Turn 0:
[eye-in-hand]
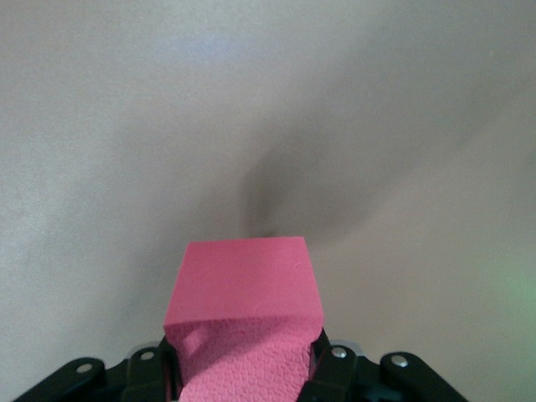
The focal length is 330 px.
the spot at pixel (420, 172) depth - 9.0 in.
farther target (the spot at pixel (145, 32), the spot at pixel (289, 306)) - The spot at pixel (145, 32).
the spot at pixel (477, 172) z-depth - 9.3 in.
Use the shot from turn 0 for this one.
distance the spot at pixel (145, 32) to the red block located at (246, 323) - 6.2 in.
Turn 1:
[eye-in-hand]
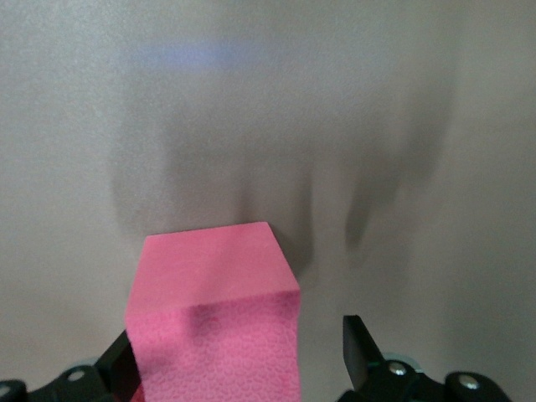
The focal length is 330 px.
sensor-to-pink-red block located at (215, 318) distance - 4.3 in.
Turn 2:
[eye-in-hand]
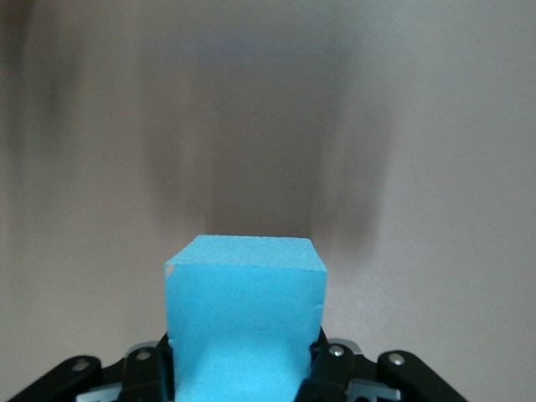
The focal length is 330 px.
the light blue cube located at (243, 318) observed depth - 4.5 in.
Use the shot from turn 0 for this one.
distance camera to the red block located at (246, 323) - 4.7 in.
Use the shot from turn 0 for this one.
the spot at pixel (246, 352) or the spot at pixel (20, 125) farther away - The spot at pixel (20, 125).
